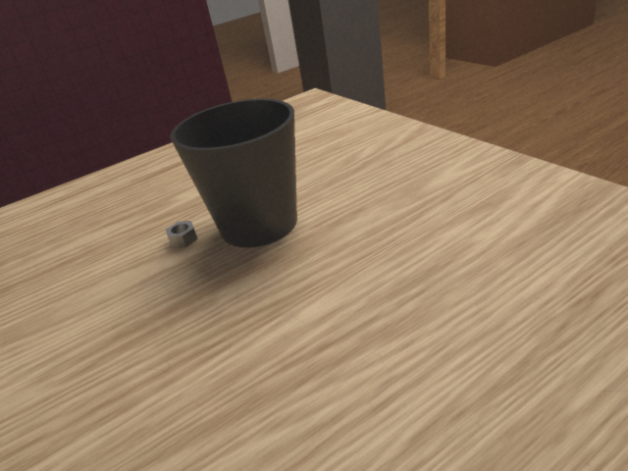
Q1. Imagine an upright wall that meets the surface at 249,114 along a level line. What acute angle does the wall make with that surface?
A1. approximately 9°

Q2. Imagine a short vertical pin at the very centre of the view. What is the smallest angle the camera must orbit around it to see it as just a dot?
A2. approximately 56°

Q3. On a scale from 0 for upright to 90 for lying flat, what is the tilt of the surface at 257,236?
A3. approximately 9°

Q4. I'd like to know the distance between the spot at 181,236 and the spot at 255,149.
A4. approximately 97 millimeters

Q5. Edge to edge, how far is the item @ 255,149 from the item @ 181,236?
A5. approximately 15 millimeters

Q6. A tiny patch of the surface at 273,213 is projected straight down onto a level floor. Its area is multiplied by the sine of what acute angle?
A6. approximately 9°

